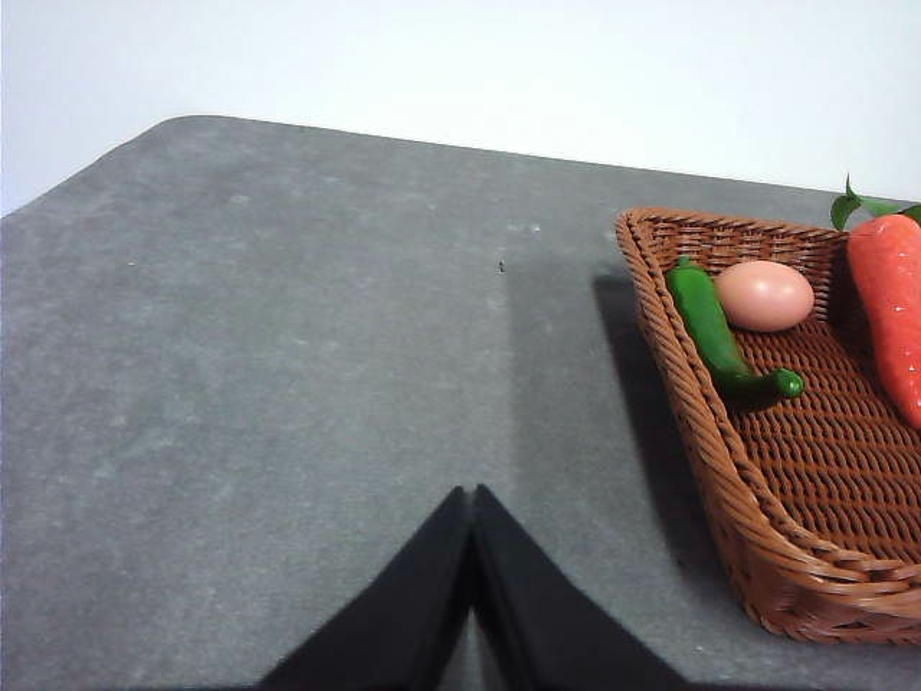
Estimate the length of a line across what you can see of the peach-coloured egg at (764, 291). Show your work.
Physical size ≈ 4.3 cm
Edge pixels: (764, 261), (764, 331)
Apparent size = 331 − 261 = 70 px
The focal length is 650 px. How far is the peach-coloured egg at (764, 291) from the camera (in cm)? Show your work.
Distance = focal length × physical size ÷ apparent size = 650 × 4.3 ÷ 70 = 39.9 cm
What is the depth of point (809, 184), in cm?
74.0
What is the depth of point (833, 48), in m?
0.661
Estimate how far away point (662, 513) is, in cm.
28.9
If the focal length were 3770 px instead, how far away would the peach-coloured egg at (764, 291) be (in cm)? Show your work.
Distance = focal length × physical size ÷ apparent size = 3770 × 4.3 ÷ 70 = 231.6 cm
